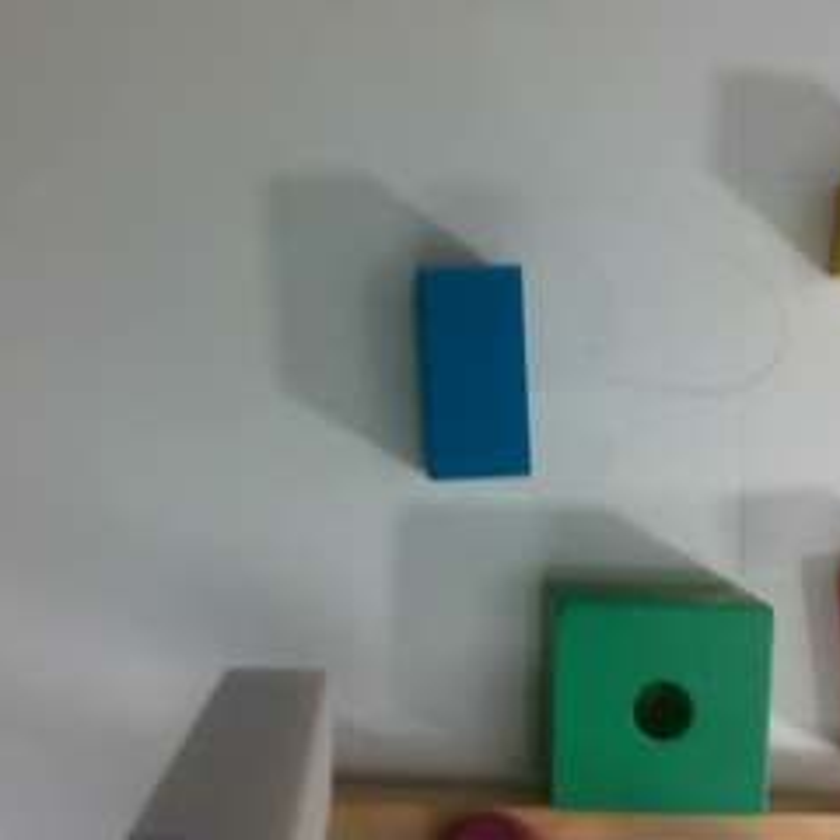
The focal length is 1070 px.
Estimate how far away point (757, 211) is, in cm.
32.5
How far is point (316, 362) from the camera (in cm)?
32.7
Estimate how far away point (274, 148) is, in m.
0.324
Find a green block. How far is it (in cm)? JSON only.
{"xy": [656, 694], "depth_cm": 32.8}
